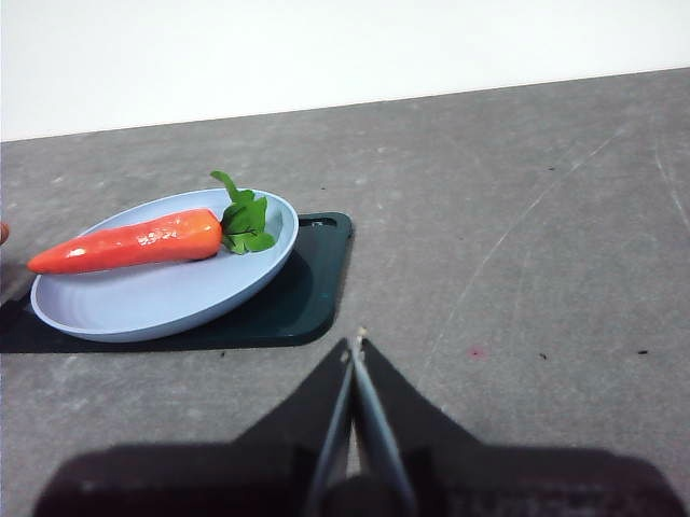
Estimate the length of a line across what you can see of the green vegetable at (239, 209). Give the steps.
Actual size ≈ 3.4 cm
Endpoints: (224, 213), (265, 205)
Size in the image = √((265 − 224)² + (213 − 205)²) = 42 px
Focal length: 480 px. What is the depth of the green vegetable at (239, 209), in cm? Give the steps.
Depth = focal length × actual size ÷ size in the image = 480 × 3.4 ÷ 42 = 38.9 cm
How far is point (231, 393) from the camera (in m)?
0.287
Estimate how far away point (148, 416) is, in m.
0.280
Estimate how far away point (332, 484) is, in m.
0.091
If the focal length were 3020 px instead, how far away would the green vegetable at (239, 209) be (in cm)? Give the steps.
Depth = focal length × actual size ÷ size in the image = 3020 × 3.4 ÷ 42 = 244.5 cm
